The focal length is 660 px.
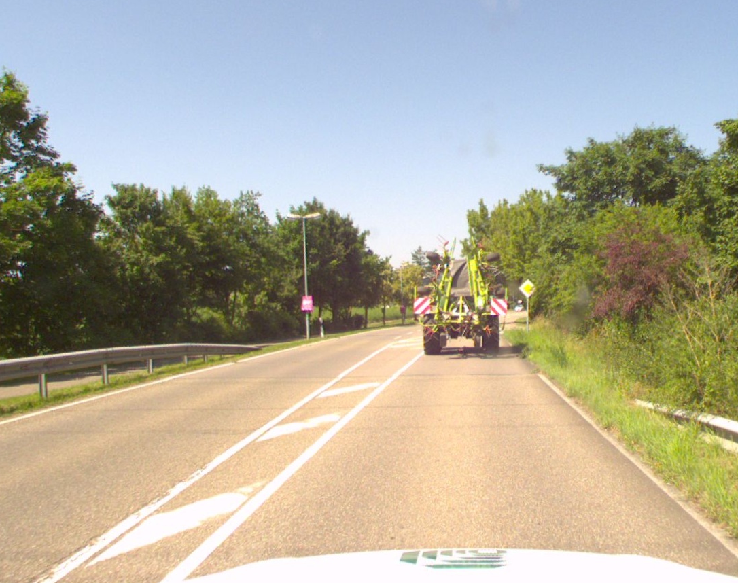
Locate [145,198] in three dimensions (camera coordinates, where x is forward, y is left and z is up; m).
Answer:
(29.76, 9.35, 3.91)

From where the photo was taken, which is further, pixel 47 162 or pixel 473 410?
pixel 47 162

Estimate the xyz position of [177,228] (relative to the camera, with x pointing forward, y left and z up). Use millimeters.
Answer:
(30320, 8188, 2702)

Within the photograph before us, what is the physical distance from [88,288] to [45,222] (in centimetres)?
351

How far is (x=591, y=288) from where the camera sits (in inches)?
774

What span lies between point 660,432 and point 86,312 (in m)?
23.7

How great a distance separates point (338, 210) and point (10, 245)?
38.7m

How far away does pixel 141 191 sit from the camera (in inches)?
1165

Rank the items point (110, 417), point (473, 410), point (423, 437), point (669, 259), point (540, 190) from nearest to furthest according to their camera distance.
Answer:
point (423, 437) → point (473, 410) → point (110, 417) → point (669, 259) → point (540, 190)

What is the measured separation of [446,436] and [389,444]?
687 millimetres

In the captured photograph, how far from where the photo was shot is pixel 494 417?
8.54 meters

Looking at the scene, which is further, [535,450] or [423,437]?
[423,437]

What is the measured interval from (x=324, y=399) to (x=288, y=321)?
1391 inches

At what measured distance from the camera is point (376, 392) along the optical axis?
37.6 feet

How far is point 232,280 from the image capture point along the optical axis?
3765cm

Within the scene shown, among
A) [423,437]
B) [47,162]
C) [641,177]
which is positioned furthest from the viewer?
[641,177]

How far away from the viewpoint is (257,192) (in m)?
43.2

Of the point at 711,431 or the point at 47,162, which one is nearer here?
the point at 711,431

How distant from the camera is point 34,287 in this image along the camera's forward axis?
22.1 m

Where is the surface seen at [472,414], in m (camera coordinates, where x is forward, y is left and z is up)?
(8.77, -1.44, -1.65)

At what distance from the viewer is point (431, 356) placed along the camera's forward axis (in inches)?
769

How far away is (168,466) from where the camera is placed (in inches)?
261

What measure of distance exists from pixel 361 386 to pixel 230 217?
87.1 ft
